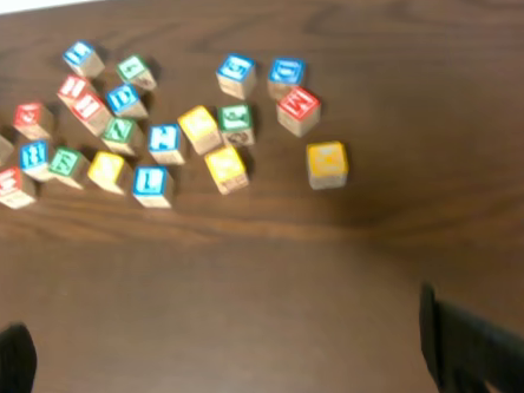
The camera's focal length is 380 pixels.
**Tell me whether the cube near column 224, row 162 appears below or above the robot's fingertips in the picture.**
above

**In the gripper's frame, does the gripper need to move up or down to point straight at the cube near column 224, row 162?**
down

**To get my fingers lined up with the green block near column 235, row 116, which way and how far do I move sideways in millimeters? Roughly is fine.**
18mm to the right

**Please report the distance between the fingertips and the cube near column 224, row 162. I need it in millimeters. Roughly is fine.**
277mm

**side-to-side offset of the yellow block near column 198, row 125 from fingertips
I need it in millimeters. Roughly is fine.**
18mm to the left

